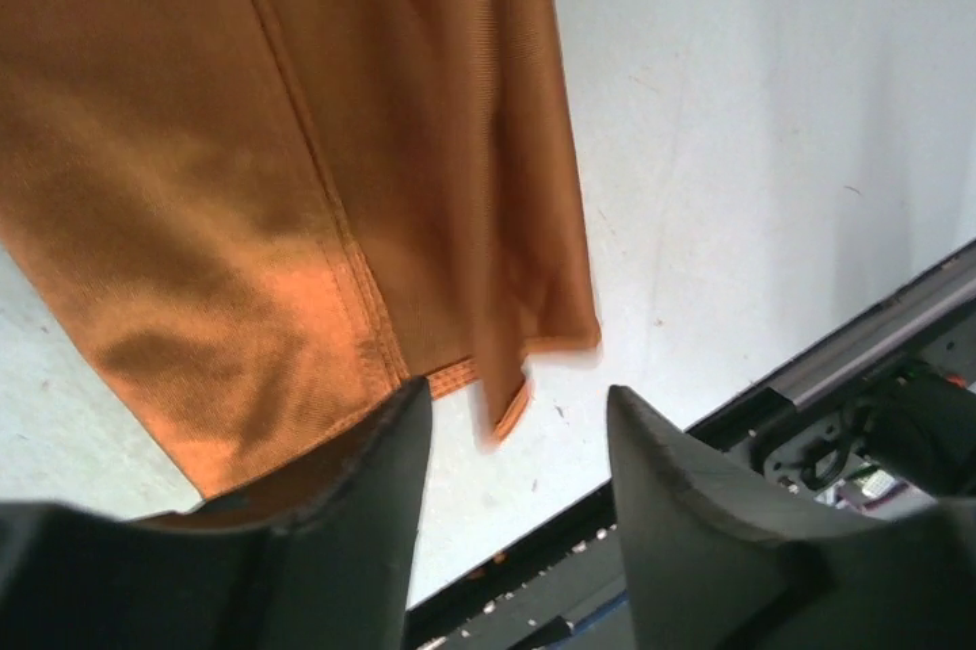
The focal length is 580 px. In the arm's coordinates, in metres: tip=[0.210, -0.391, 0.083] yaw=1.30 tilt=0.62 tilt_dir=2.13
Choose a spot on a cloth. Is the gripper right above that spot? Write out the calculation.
Cloth: at (267, 175)
Spot straight below the gripper: (433, 303)
Gap right in the image ≈ -0.046 m
Gap up in the image ≈ 0.049 m
Image right, in the arm's axes = (cos(yaw), sin(yaw)) = (cos(1.30), sin(1.30)) = (0.267, 0.964)
Image up, in the arm's axes = (-sin(yaw), cos(yaw)) = (-0.964, 0.267)
Move = gap right * image right + gap up * image up = -0.046 * (0.267, 0.964) + 0.049 * (-0.964, 0.267) = (-0.060, -0.031) m
New position = tip + move = (0.210, -0.391) + (-0.060, -0.031) = (0.150, -0.422) m
Length of the move = sqrt((-0.060)^2 + (-0.031)^2) = 0.068 m
Lined up (within 0.02 m)? 0.068 >= 0.02, so no
